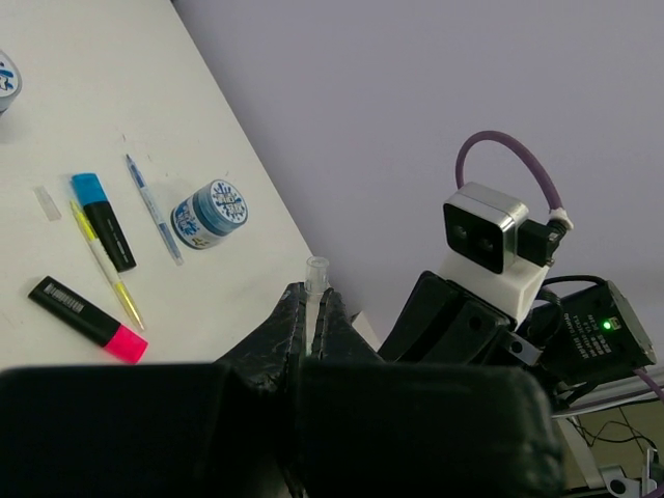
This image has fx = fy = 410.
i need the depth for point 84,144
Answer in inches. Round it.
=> 17 inches.
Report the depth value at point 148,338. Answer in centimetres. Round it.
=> 40 centimetres.
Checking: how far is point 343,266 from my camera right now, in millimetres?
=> 810 millimetres.
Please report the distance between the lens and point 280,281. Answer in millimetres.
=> 647 millimetres.
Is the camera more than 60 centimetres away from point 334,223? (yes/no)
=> Yes.
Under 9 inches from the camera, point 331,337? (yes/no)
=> Yes.
